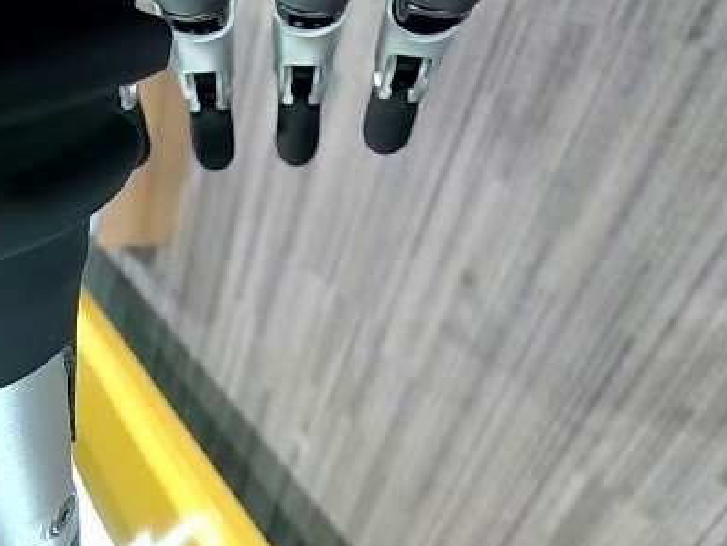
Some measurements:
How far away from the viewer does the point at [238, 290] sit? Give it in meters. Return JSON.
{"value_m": 0.91}
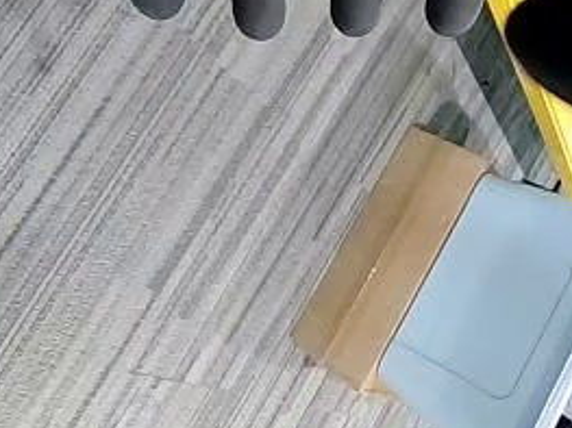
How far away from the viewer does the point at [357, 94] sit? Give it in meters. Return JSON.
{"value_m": 0.88}
